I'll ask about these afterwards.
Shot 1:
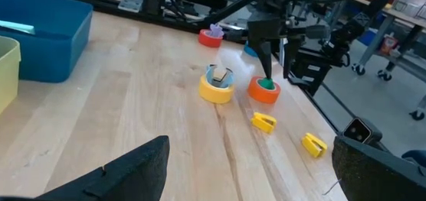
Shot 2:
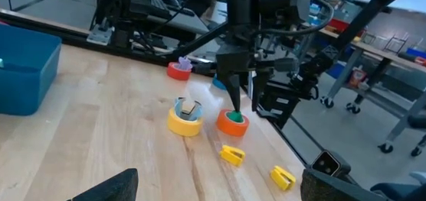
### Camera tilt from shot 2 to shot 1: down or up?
down

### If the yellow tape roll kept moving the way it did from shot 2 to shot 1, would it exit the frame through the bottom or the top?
the top

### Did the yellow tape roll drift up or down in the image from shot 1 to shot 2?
down

